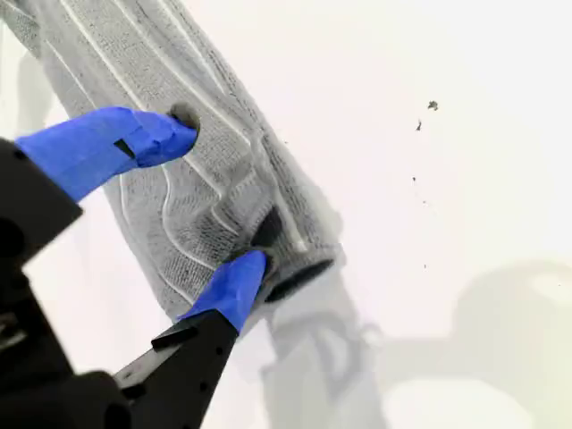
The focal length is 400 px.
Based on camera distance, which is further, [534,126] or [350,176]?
[350,176]

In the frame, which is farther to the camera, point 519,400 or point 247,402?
point 247,402

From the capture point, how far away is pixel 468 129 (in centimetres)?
15.5

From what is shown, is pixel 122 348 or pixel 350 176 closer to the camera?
pixel 350 176

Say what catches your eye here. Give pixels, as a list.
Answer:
- towel [179,179]

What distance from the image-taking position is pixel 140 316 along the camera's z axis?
0.820 feet

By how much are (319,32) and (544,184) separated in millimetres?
112

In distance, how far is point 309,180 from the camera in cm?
19.3

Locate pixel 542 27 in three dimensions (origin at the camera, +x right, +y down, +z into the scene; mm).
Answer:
(87, -64, 139)

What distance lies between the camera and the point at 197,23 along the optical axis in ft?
0.70

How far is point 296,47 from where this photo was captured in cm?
19.0

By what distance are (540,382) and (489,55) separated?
122 millimetres

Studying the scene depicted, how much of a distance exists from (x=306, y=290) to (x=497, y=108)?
4.47 inches

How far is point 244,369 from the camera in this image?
221mm

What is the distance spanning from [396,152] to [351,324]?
8.1cm

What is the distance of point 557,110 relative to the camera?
0.14 meters

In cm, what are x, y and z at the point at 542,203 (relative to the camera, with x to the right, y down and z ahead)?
(9.1, -0.4, 14.5)

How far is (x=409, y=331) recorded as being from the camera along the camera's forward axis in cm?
17.3
